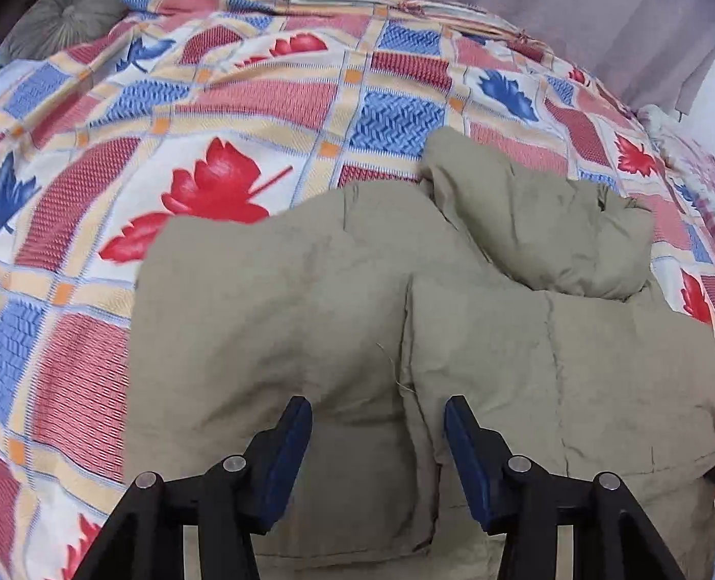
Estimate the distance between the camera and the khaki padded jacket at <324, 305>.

About 14.9 cm.

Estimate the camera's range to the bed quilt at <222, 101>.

About 24.8 cm.

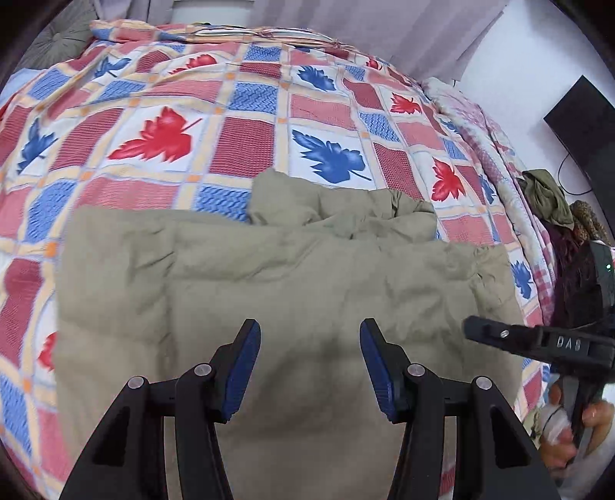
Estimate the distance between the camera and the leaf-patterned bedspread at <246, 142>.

About 33.7 cm.

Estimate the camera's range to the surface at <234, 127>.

About 34.0 cm.

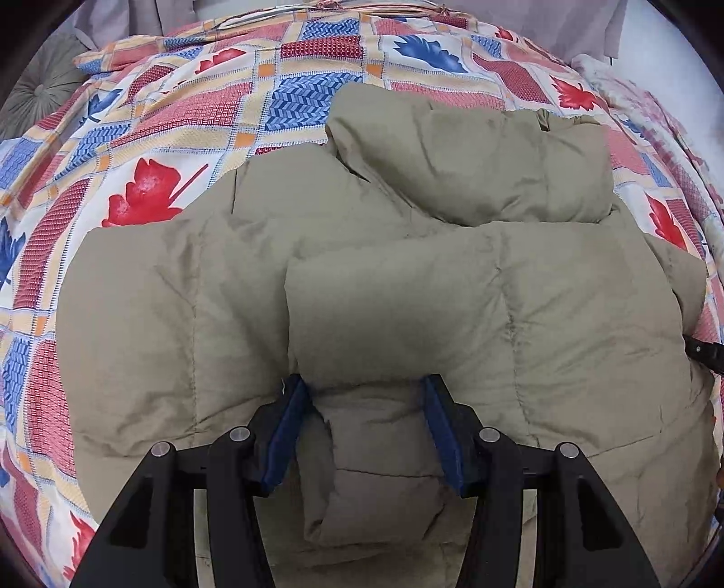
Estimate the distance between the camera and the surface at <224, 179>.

About 14.3 cm.

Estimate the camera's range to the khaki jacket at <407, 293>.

About 10.3 cm.

